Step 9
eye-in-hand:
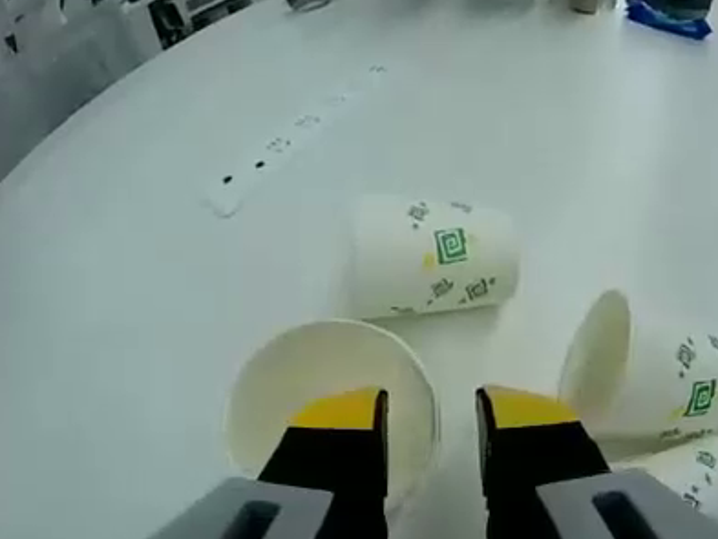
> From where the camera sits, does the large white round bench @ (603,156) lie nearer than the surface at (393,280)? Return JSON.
{"answer": false}
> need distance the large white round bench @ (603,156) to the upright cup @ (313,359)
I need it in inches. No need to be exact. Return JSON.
{"answer_in": 11}
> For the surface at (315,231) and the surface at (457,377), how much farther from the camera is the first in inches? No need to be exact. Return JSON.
{"answer_in": 3}
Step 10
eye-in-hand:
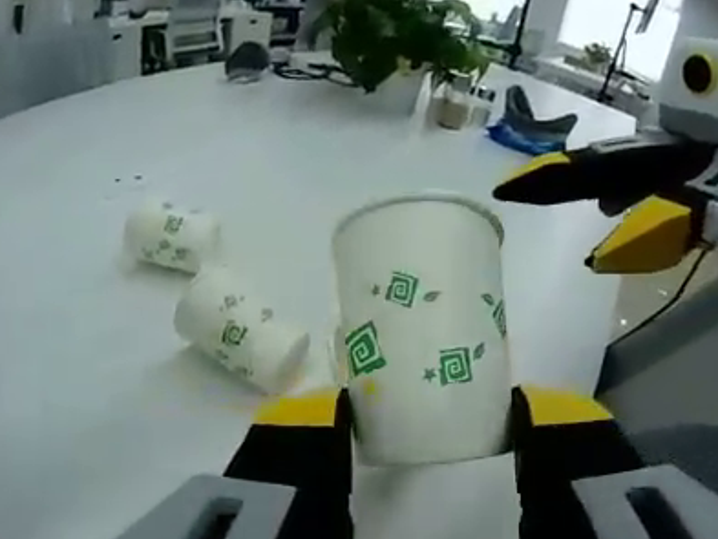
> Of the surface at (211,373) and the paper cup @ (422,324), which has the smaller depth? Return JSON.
{"answer": "paper cup @ (422,324)"}
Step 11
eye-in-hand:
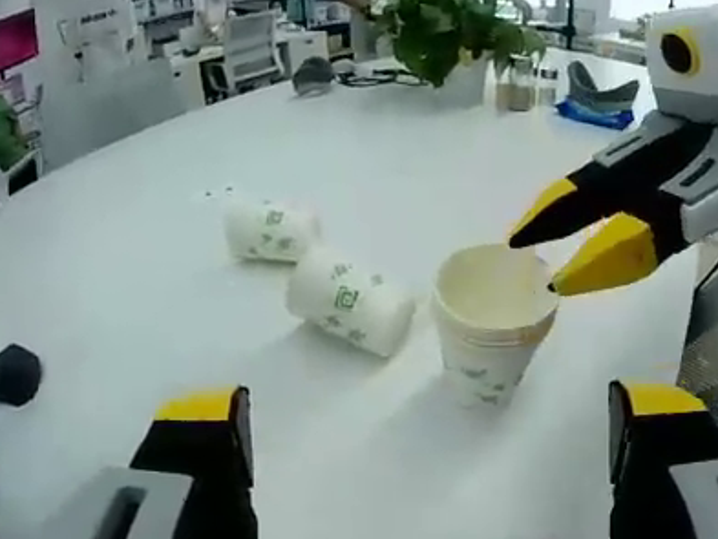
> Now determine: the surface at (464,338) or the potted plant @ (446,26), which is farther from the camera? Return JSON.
{"answer": "potted plant @ (446,26)"}
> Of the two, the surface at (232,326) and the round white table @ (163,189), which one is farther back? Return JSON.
{"answer": "round white table @ (163,189)"}
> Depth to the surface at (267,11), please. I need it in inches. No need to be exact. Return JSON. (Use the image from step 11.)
{"answer_in": 97}
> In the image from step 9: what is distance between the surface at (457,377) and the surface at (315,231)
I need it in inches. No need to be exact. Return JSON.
{"answer_in": 6}
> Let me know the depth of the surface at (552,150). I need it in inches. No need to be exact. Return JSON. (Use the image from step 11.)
{"answer_in": 22}
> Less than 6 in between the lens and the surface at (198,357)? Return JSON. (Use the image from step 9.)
{"answer": false}
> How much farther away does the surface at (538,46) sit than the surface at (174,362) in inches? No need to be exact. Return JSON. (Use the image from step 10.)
{"answer_in": 133}
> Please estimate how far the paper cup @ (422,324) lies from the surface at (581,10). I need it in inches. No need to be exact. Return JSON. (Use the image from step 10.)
{"answer_in": 230}
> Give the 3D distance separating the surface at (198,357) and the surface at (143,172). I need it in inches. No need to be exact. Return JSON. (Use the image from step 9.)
{"answer_in": 10}
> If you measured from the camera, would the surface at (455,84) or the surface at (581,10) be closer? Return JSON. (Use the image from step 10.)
{"answer": "surface at (455,84)"}
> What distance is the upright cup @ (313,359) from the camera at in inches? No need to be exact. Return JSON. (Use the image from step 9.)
{"answer_in": 5}
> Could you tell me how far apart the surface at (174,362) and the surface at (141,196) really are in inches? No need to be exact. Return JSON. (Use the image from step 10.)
{"answer_in": 11}
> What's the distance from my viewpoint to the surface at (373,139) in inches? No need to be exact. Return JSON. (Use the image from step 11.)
{"answer_in": 26}
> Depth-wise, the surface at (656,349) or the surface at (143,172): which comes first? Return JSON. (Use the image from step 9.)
{"answer": "surface at (656,349)"}
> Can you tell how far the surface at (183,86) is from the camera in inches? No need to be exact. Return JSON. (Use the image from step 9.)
{"answer_in": 20}
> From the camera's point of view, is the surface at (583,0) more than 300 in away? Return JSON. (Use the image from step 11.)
{"answer": false}
